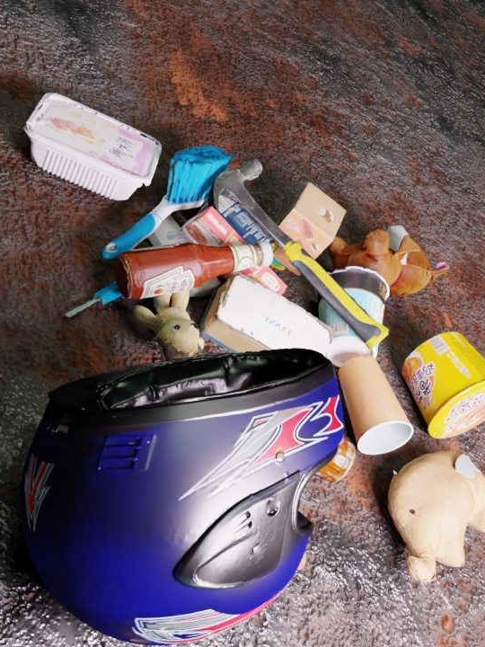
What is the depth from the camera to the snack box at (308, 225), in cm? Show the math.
Edge pixels: (329, 196), (295, 241)
Real size across the line of sight ≈ 8.7 cm
Apparent size = sqrt((329 - 295)^2 + (241 - 196)^2) = 56 px
Focal length ≈ 820 px
Depth = focal length * real size / apparent size = 820 * 8.7 / 56 = 127.4 cm
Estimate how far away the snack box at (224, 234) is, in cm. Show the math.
Edge pixels: (193, 217), (282, 293)
Real size across the line of sight ≈ 16.1 cm
Apparent size = sqrt((282 - 193)^2 + (293 - 217)^2) = 117 px
Depth = focal length * real size / apparent size = 820 * 16.1 / 117 = 112.8 cm
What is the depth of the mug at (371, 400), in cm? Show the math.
Edge pixels: (362, 356), (388, 453)
Real size across the line of sight ≈ 13.9 cm
Apparent size = sqrt((388 - 362)^2 + (453 - 356)^2) = 100 px
Depth = focal length * real size / apparent size = 820 * 13.9 / 100 = 114.0 cm
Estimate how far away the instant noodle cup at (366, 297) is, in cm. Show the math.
Edge pixels: (357, 266), (337, 367)
Real size across the line of sight ≈ 14.9 cm
Apparent size = sqrt((357 - 337)^2 + (367 - 266)^2) = 103 px
Depth = focal length * real size / apparent size = 820 * 14.9 / 103 = 118.6 cm
